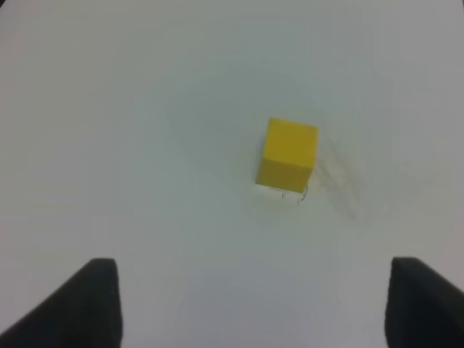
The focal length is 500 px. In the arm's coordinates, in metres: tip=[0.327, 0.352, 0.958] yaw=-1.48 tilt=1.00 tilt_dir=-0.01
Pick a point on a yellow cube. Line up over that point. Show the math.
Yellow cube: at (287, 162)
Where the gripper would land: below the image
Offset right in the image: about 0.057 m
Offset up in the image: about 0.149 m
Image right, in the arm's axes = (cos(yaw), sin(yaw)) = (cos(-1.48), sin(-1.48)) = (0.091, -0.996)
Image up, in the arm's axes = (-sin(yaw), cos(yaw)) = (0.996, 0.091)
Move = offset right * image right + offset up * image up = 0.057 * (0.091, -0.996) + 0.149 * (0.996, 0.091) = (0.154, -0.043) m
New position = tip + move = (0.327, 0.352) + (0.154, -0.043) = (0.481, 0.309) m
Length of the move = sqrt(0.154^2 + (-0.043)^2) = 0.160 m
Already lined up (within 0.02 m)? 0.160 >= 0.02, so no
